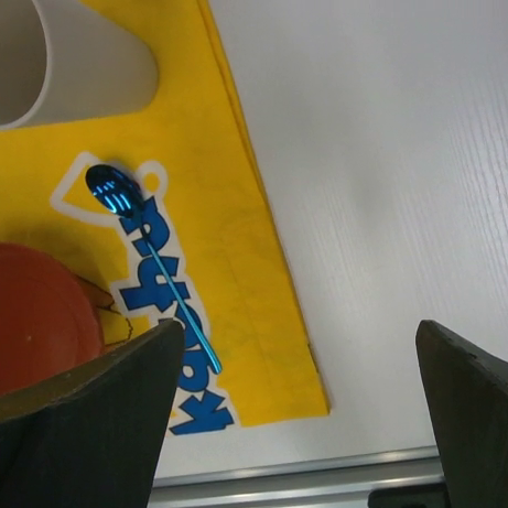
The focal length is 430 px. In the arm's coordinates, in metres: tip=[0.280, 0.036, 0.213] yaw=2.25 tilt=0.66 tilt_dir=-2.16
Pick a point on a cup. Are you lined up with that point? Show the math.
Cup: at (71, 77)
Spot straight below the gripper: (359, 233)
Error right in the picture ≈ -0.151 m
Error up in the picture ≈ 0.099 m
Picture right, in the arm's axes = (cos(yaw), sin(yaw)) = (cos(2.25), sin(2.25)) = (-0.628, 0.778)
Picture up, in the arm's axes = (-sin(yaw), cos(yaw)) = (-0.778, -0.628)
Move = error right · picture right + error up · picture up = -0.151 · (-0.628, 0.778) + 0.099 · (-0.778, -0.628) = (0.018, -0.180) m
New position = tip + move = (0.280, 0.036) + (0.018, -0.180) = (0.298, -0.144) m
Length of the move = √(0.018² + (-0.180)²) = 0.181 m
Lined up (within 0.02 m)? 0.181 ≥ 0.02, so no
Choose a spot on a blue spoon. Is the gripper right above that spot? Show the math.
Blue spoon: at (112, 187)
Spot straight below the gripper: (359, 233)
Error right in the picture ≈ -0.199 m
Error up in the picture ≈ 0.032 m
Picture right, in the arm's axes = (cos(yaw), sin(yaw)) = (cos(2.25), sin(2.25)) = (-0.628, 0.778)
Picture up, in the arm's axes = (-sin(yaw), cos(yaw)) = (-0.778, -0.628)
Move = error right · picture right + error up · picture up = -0.199 · (-0.628, 0.778) + 0.032 · (-0.778, -0.628) = (0.100, -0.175) m
New position = tip + move = (0.280, 0.036) + (0.100, -0.175) = (0.380, -0.139) m
Length of the move = √(0.100² + (-0.175)²) = 0.202 m
Lined up (within 0.02 m)? 0.202 ≥ 0.02, so no
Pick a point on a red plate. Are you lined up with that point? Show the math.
Red plate: at (29, 325)
Spot straight below the gripper: (359, 233)
Error right in the picture ≈ -0.324 m
Error up in the picture ≈ -0.107 m
Picture right, in the arm's axes = (cos(yaw), sin(yaw)) = (cos(2.25), sin(2.25)) = (-0.628, 0.778)
Picture up, in the arm's axes = (-sin(yaw), cos(yaw)) = (-0.778, -0.628)
Move = error right · picture right + error up · picture up = -0.324 · (-0.628, 0.778) + (-0.107) · (-0.778, -0.628) = (0.287, -0.185) m
New position = tip + move = (0.280, 0.036) + (0.287, -0.185) = (0.567, -0.149) m
Length of the move = √(0.287² + (-0.185)²) = 0.341 m
Lined up (within 0.02 m)? 0.341 ≥ 0.02, so no
